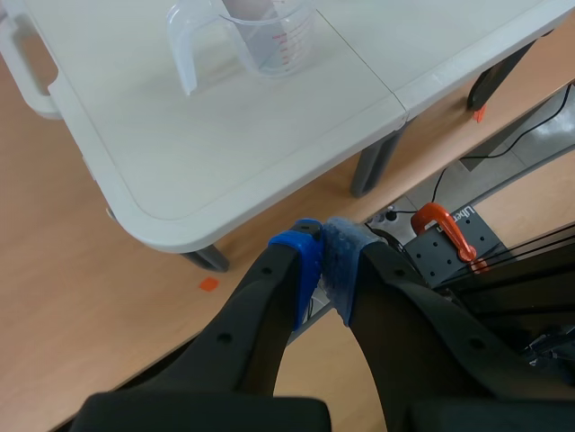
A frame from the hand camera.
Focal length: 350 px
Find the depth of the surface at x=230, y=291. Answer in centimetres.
Roughly 51.0 centimetres.
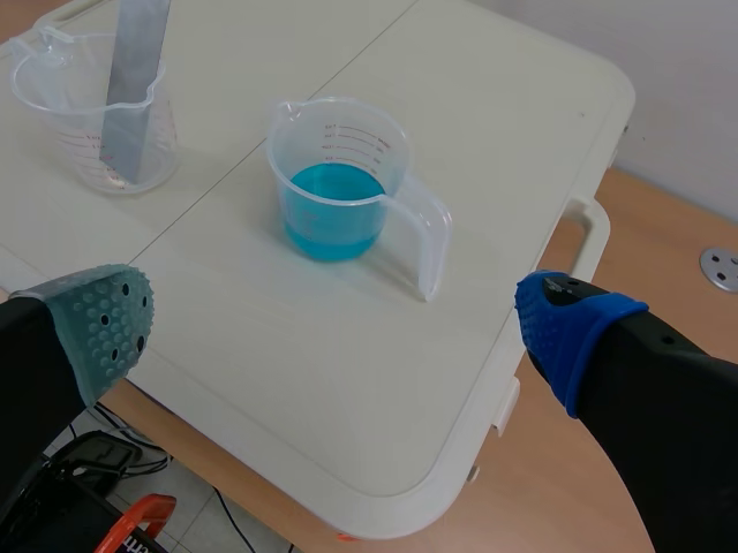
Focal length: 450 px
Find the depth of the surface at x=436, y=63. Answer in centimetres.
Roughly 48.1 centimetres.
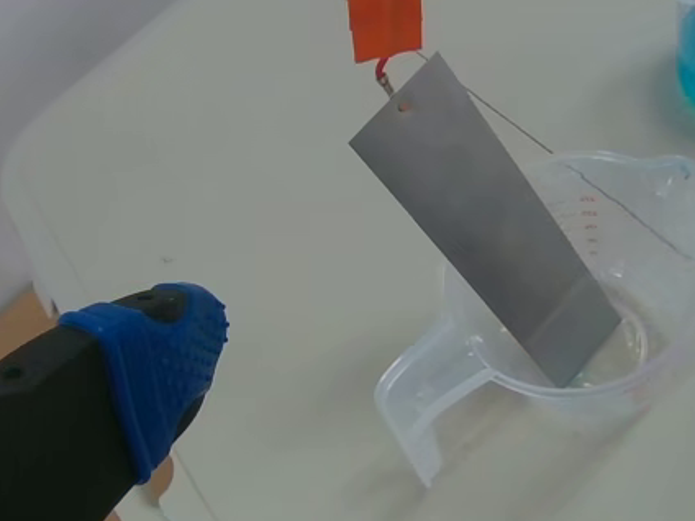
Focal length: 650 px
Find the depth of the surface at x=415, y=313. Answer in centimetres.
Roughly 32.7 centimetres.
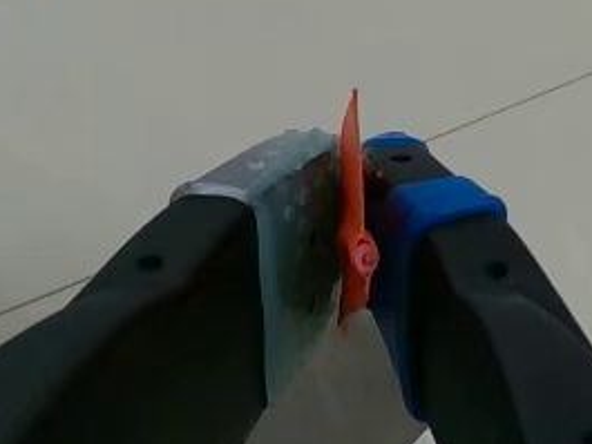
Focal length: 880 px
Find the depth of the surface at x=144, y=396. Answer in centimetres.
Roughly 8.4 centimetres.
